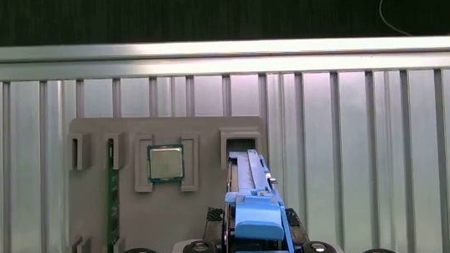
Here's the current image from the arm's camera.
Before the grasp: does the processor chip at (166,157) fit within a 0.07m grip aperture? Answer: Yes.
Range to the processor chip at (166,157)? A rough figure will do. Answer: Approx. 13in.
